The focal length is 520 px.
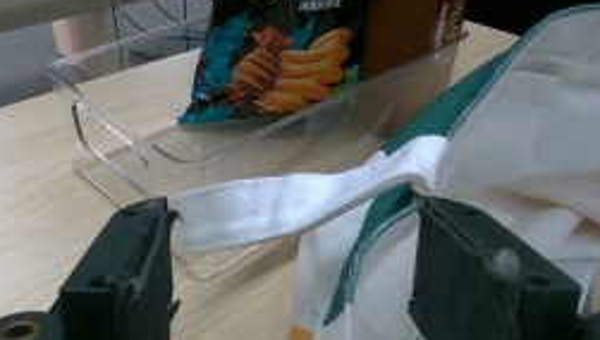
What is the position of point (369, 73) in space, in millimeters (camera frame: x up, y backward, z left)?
(70, -387, -49)

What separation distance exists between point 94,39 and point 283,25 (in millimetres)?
1511

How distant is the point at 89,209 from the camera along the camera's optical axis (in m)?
0.319

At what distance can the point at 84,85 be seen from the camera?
34.1 centimetres

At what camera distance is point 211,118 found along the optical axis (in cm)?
39.4

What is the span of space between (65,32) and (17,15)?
48.7 centimetres

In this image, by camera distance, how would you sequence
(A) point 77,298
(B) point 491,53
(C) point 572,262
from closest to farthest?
1. (A) point 77,298
2. (C) point 572,262
3. (B) point 491,53

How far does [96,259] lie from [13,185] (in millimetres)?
304

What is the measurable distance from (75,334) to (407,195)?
112 mm

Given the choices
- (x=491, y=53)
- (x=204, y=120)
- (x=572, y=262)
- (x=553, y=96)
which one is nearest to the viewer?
(x=553, y=96)

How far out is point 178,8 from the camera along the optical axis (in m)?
1.750

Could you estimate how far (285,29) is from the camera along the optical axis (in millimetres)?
350

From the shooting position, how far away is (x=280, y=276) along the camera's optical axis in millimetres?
284

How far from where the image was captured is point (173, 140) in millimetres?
390

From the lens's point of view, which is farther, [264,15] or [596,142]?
[264,15]

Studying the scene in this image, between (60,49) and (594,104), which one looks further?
(60,49)

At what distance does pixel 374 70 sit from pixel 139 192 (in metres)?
0.186

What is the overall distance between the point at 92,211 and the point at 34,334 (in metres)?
0.273

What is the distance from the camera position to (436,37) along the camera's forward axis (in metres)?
0.354

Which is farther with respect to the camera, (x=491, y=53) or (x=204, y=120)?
(x=491, y=53)

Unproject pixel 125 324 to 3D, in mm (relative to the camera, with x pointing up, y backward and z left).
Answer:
(-22, -70, 25)

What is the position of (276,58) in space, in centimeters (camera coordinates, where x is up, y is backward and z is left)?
(7.6, -36.1, 1.7)

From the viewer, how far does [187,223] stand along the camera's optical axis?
7.25 inches
